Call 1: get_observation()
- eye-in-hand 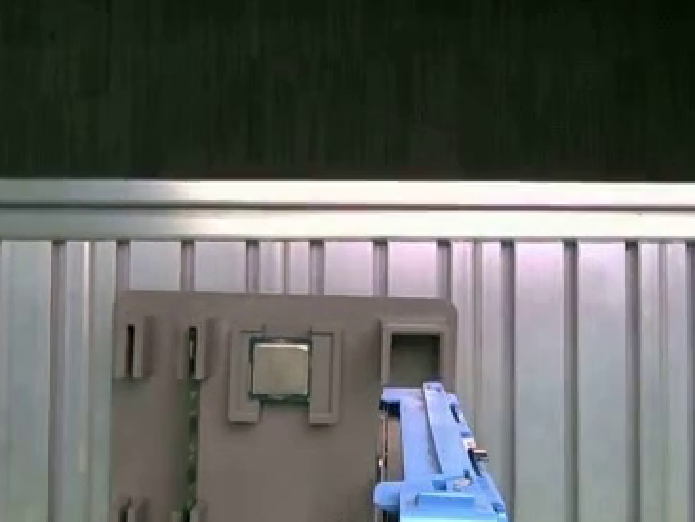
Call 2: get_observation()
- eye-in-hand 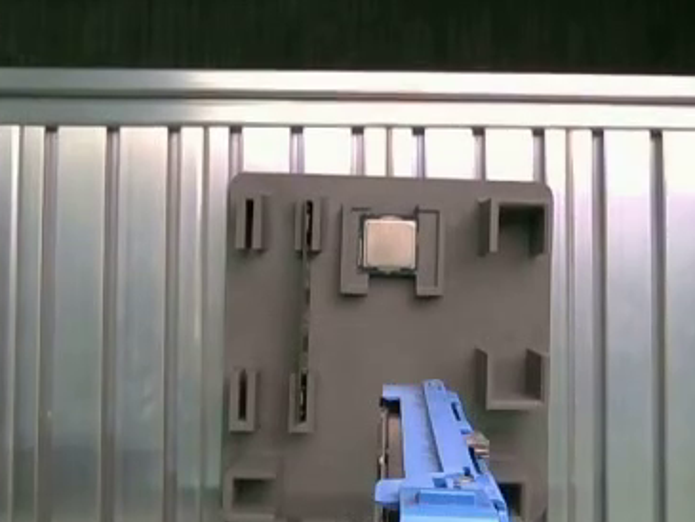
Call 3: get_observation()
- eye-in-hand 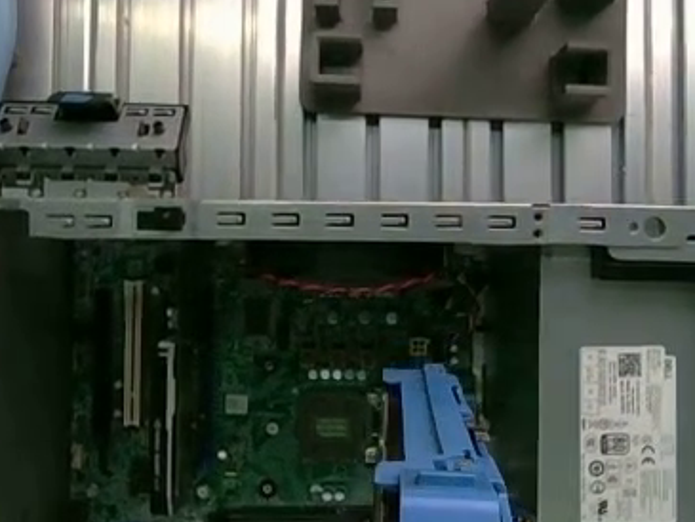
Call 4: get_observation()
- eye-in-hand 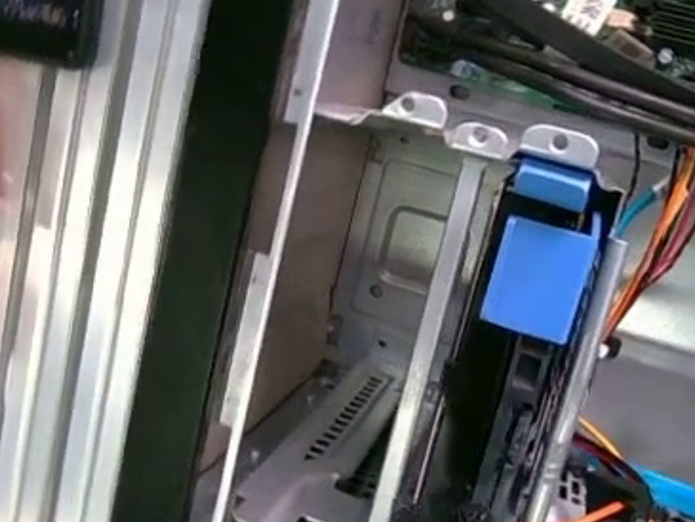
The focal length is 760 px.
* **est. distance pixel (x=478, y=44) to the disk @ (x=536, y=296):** 11 centimetres.
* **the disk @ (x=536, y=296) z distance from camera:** 17 centimetres.
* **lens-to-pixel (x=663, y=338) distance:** 32 centimetres.
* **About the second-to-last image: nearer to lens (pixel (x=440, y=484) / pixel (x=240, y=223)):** Pixel (x=440, y=484).
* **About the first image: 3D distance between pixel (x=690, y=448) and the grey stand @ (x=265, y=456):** 27 centimetres.
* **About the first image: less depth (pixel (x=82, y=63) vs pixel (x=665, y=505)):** Pixel (x=665, y=505).
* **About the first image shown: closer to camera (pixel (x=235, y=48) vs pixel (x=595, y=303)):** Pixel (x=595, y=303).
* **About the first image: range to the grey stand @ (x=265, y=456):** 46 centimetres.
